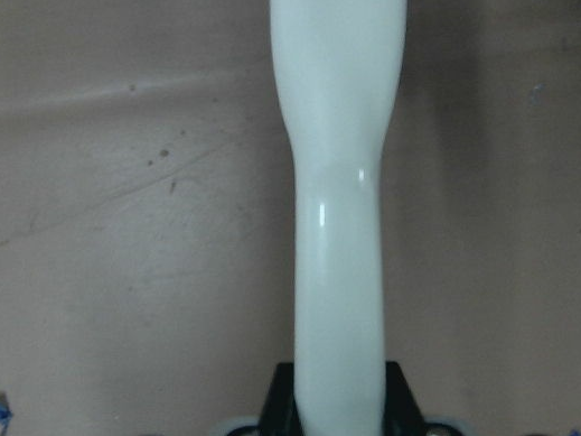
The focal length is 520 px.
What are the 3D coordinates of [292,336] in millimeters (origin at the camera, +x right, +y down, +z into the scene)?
(1, 73, 323)

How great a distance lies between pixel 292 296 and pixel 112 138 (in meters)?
0.143

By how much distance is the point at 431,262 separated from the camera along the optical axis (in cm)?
30.7

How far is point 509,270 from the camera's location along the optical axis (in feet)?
0.998

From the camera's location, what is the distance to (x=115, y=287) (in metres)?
0.325

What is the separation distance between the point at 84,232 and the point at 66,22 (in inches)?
4.81

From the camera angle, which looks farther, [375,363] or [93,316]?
[93,316]

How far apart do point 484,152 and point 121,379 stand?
263 mm

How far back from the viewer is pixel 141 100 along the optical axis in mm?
301

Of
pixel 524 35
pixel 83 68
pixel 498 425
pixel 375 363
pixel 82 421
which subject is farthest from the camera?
pixel 82 421

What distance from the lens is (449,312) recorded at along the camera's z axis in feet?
1.024

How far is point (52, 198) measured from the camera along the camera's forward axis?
31.7 centimetres

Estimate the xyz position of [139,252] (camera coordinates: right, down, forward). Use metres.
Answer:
(-0.092, 0.021, 0.320)

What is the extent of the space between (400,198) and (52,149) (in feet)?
0.683

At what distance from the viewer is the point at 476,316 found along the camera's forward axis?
311mm

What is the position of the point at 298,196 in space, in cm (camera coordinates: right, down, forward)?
(0.2, -0.6, 14.9)

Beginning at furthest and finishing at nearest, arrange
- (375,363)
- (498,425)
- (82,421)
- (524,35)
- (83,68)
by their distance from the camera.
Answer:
(82,421) > (498,425) > (83,68) > (524,35) > (375,363)

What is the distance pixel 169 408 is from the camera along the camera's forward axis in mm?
339

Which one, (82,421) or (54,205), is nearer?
(54,205)

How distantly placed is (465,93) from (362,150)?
170 millimetres

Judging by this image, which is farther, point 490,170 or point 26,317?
point 26,317

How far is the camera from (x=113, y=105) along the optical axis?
30.3 centimetres
